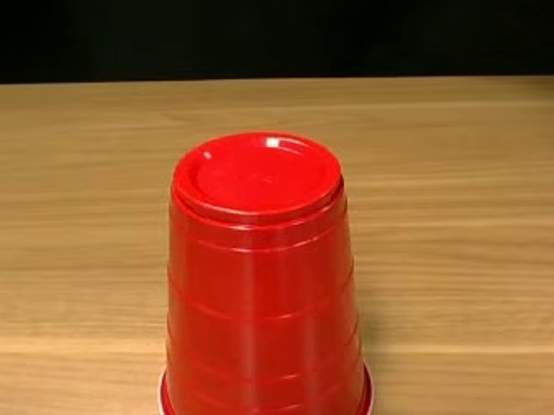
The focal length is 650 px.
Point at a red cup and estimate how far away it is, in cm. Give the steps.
Pixel: (265, 382)
Endpoints: (169, 305), (354, 305)
Size in the image = 354 - 169 = 185 px
Real size: about 7.0 cm
Depth = focal length * real size / size in the image = 650 * 7.0 / 185 = 24.6 cm
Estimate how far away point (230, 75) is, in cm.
66.9
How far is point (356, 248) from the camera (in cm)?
38.1
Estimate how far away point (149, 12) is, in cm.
64.2
